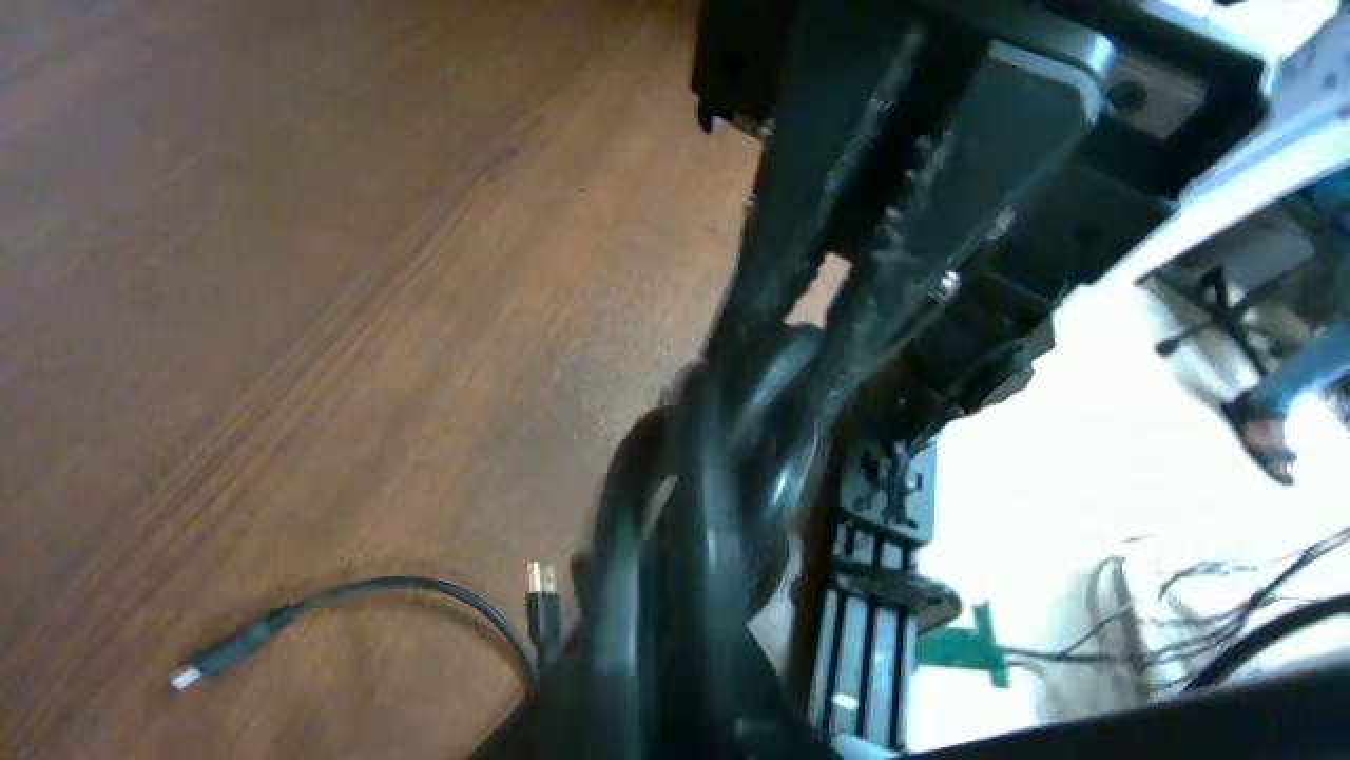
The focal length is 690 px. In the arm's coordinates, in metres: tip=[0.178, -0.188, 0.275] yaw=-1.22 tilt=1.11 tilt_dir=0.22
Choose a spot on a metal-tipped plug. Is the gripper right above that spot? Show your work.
Metal-tipped plug: pixel (226, 653)
Going straight down, the gripper lands at: (669, 622)
Gap right in the image: about -0.146 m
Gap up in the image: about 0.057 m (measured in the arm's xy plane; from this camera angle, the point appears below the landing spot)
Image right, in the arm's axes = (cos(yaw), sin(yaw)) = (cos(-1.22), sin(-1.22)) = (0.344, -0.939)
Image up, in the arm's axes = (-sin(yaw), cos(yaw)) = (0.939, 0.344)
Move = gap right * image right + gap up * image up = -0.146 * (0.344, -0.939) + 0.057 * (0.939, 0.344) = (0.003, 0.157) m
Goal = tip + move = (0.178, -0.188) + (0.003, 0.157) = (0.181, -0.031) m
Length of the move = sqrt(0.003^2 + 0.157^2) = 0.157 m
Lined up (within 0.02 m)? 0.157 >= 0.02, so no
